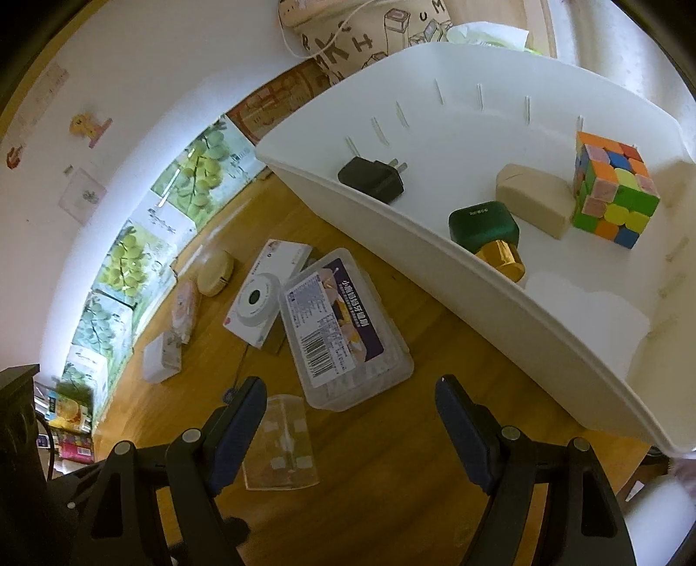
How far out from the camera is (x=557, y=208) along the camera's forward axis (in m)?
0.12

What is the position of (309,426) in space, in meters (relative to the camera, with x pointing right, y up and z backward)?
(-0.028, -0.079, -0.166)

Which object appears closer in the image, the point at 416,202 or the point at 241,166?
the point at 416,202

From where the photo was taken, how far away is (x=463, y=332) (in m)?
0.15

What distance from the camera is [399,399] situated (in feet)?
0.49

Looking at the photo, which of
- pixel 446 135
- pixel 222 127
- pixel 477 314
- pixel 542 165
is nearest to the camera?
pixel 477 314

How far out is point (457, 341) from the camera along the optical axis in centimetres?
15.0

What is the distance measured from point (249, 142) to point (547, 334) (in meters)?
0.43

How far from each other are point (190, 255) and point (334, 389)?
12.64 inches

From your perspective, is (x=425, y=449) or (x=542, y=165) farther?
(x=542, y=165)

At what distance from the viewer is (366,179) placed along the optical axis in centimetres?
19.9

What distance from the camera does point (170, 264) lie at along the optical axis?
1.177ft

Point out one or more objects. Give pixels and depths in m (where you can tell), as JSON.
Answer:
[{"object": "clear labelled case", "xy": [339, 327]}, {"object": "colour cube", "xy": [614, 191]}, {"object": "white bin", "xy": [543, 314], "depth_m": 0.060}, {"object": "beige block", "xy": [533, 200], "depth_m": 0.135}, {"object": "black plug", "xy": [372, 178], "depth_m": 0.196}, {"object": "printed bag", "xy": [370, 39]}]

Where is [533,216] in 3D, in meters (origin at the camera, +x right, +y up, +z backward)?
(0.123, 0.062, -0.143)

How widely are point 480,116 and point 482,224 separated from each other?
0.640 ft

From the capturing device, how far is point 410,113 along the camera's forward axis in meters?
0.24

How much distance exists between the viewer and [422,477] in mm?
126

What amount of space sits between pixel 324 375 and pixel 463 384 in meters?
0.08
